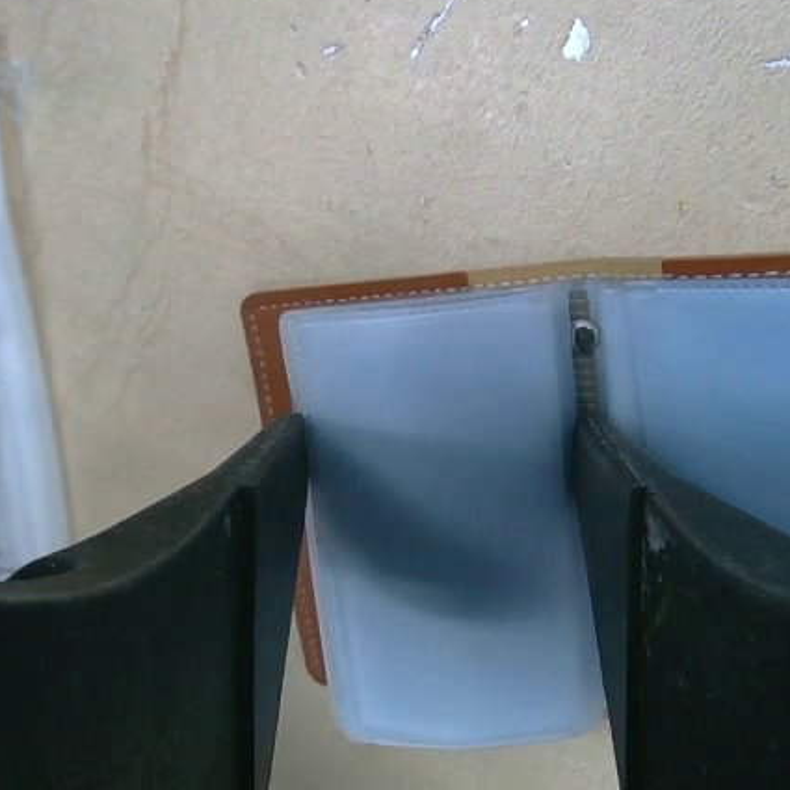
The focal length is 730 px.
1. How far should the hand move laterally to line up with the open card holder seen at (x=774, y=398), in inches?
right 2.3
